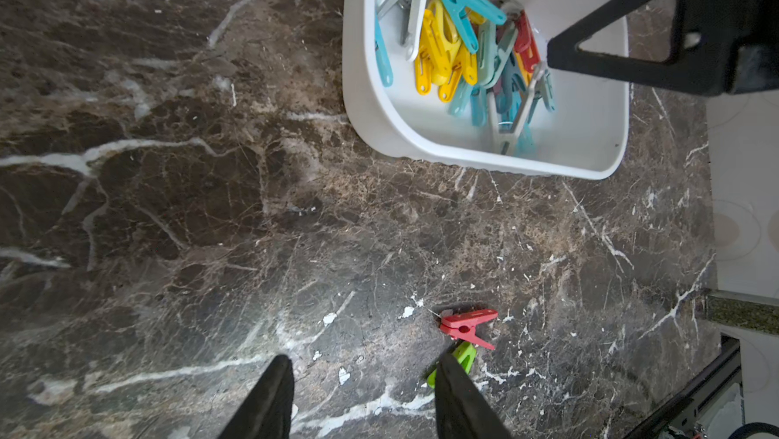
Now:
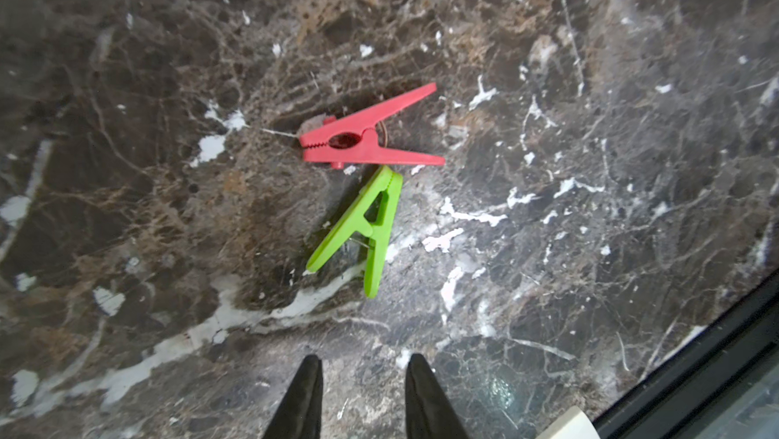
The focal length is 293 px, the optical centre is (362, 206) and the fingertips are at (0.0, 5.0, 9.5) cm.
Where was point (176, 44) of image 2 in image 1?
[411, 264]
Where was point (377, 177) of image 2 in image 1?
[467, 347]
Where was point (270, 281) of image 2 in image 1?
[407, 386]
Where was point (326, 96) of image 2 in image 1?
[454, 301]
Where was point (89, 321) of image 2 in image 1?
[331, 385]
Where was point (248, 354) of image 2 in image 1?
[385, 425]
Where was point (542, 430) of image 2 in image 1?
out of view
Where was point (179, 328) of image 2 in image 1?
[364, 401]
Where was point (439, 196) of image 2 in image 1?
[483, 361]
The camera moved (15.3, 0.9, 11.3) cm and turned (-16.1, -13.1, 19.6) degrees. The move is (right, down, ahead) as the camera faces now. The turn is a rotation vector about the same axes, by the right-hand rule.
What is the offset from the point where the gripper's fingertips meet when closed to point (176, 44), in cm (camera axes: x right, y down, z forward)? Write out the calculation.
Match in image 1: (411, 264)
Lens distortion: small
Without the rotation = (411, 264) rotated by (16.1, 13.1, -19.6) degrees = (486, 150)
Disparity in x = 486 - 176 = 310 px
Pixels from centre = 486 - 362 = 124 px
Depth = (focal length × move right - pixels from centre × move ahead) / disparity = (293 × 15.3 - 124 × 11.3) / 310 = (4482.9 - 1401.2) / 310 = 3081.7 / 310 = 9.9 cm
Right of the camera ≈ -6.3 cm
Down from the camera ≈ -5.2 cm
From the fingertips = (right, down, depth) - fingertips = (-6.3, -5.2, 9.9) - (0.0, 5.0, 9.5) = (-6.3, -10.2, 0.4) cm
Between the fingers? no
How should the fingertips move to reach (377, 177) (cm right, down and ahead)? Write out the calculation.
Match in image 1: (467, 347)
Lens distortion: small
Without the rotation = (467, 347) rotated by (16.1, 13.1, -19.6) degrees = (570, 212)
Disparity in x = 570 - 377 = 193 px
Pixels from centre = 570 - 362 = 208 px
Depth = (focal length × move right - pixels from centre × move ahead) / disparity = (293 × 15.3 - 208 × 11.3) / 193 = (4482.9 - 2350.4) / 193 = 2132.5 / 193 = 11.0 cm
Right of the camera = (x - centre x) × depth / focal length = (377 - 362) × 11.0 / 293 = 0.6 cm
Down from the camera = (y - centre y) × depth / focal length = (177 - 206) × 11.0 / 293 = -1.1 cm
From the fingertips = (right, down, depth) - fingertips = (0.6, -1.1, 11.0) - (0.0, 5.0, 9.5) = (0.6, -6.1, 1.5) cm
Between the fingers? no
